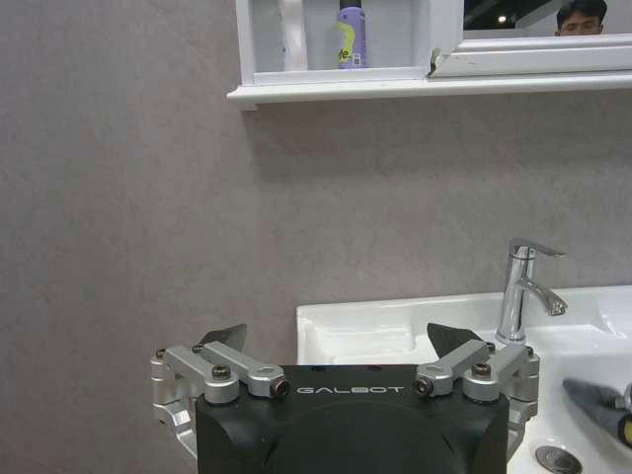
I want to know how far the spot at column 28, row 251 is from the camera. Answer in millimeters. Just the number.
699
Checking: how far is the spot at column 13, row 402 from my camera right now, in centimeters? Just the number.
76.6
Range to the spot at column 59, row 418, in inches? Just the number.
30.6
